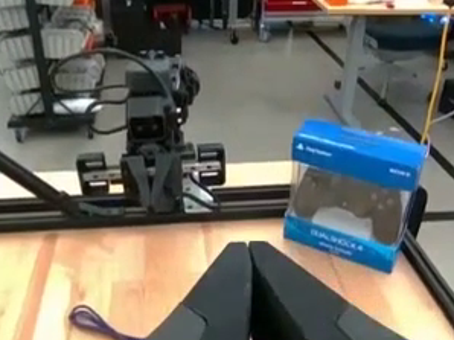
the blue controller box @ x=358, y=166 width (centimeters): 15.9
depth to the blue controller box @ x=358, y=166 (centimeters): 64.2
